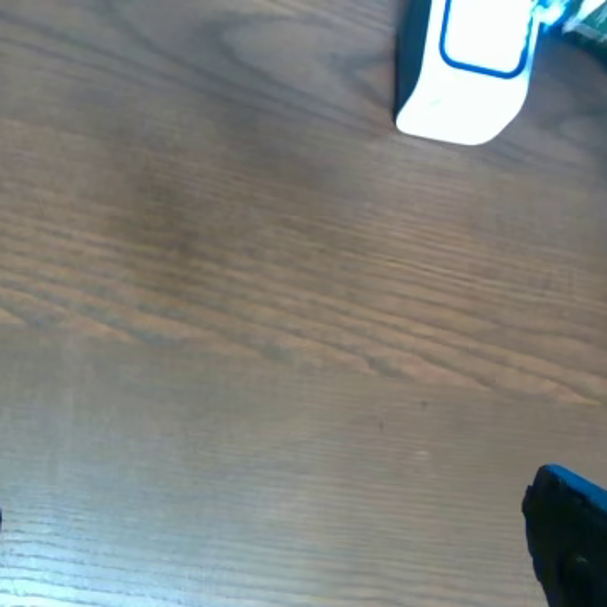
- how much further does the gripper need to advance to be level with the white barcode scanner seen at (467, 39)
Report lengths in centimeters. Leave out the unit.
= 37.4
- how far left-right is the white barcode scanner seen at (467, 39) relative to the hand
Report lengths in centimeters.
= 15.4 to the right
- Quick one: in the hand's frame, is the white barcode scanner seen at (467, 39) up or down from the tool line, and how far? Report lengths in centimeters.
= 7.1 up
